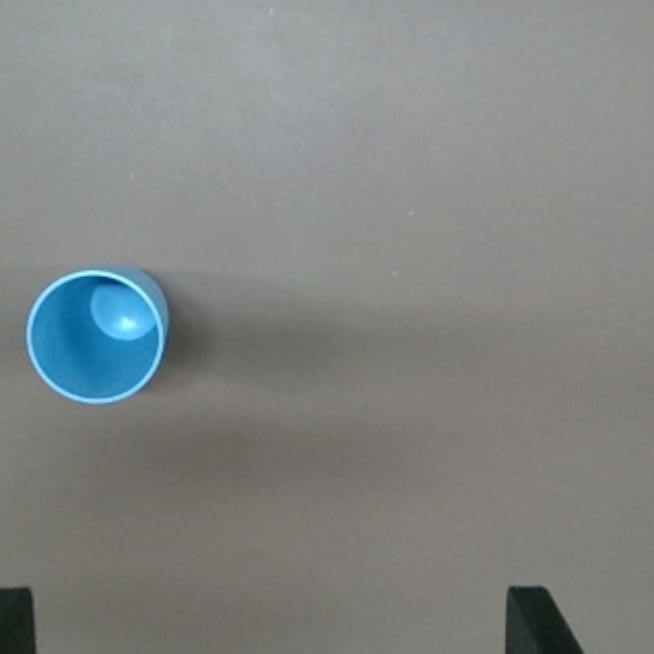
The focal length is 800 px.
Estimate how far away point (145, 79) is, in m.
0.52
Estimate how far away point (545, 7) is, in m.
0.53
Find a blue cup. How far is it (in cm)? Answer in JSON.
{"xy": [95, 333], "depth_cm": 54.5}
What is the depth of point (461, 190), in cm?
55.5
